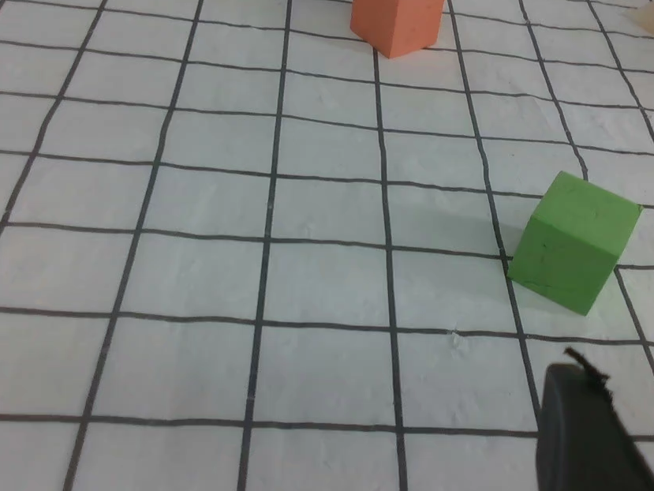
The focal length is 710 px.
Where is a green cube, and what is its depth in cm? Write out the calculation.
Location: (573, 241)
Endpoints: (545, 297), (600, 187)
Apparent size = sqrt((600 - 545)**2 + (297 - 187)**2) = 123 px
Actual size ~ 4.9 cm
Distance from the camera = focal length * actual size / apparent size = 710 * 4.9 / 123 = 28.3 cm
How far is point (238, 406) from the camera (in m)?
0.236
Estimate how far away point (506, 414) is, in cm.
24.9
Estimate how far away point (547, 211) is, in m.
0.272
